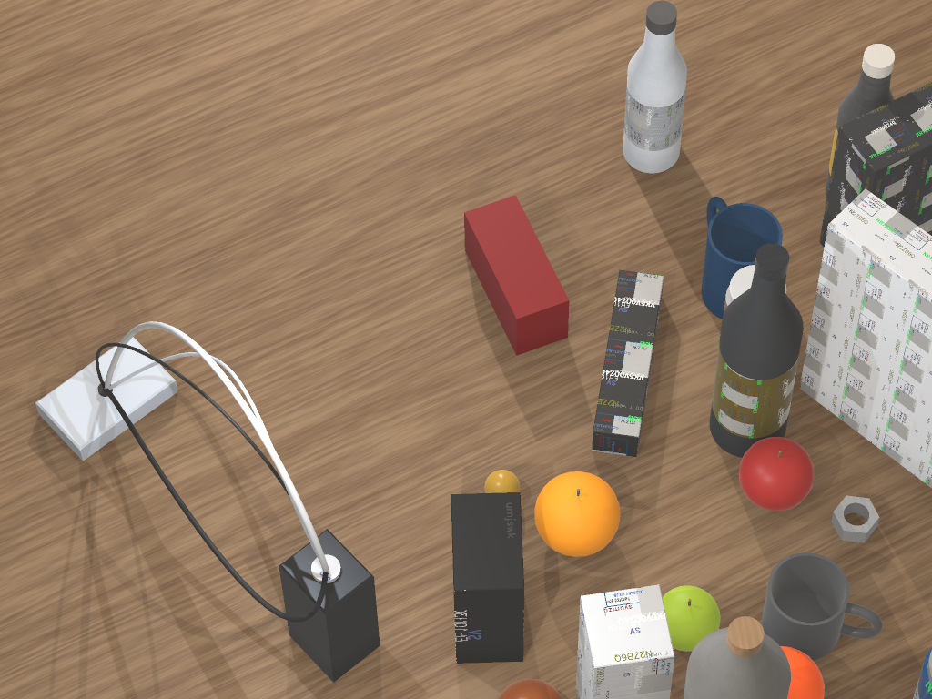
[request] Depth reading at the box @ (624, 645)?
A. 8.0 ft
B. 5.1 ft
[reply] A
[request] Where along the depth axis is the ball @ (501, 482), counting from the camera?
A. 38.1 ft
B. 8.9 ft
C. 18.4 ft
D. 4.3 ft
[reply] B
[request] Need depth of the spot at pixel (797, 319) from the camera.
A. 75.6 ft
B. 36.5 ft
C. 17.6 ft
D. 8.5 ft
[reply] D
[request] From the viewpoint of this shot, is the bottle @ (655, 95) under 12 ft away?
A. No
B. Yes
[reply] B
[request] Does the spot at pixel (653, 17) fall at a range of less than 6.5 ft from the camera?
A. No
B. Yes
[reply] A
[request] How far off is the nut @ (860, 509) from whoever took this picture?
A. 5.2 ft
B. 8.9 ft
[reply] B
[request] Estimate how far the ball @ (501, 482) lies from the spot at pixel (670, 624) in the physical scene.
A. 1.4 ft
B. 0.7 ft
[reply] B
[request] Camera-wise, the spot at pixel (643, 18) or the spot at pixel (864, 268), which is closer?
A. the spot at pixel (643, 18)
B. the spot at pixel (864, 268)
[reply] B
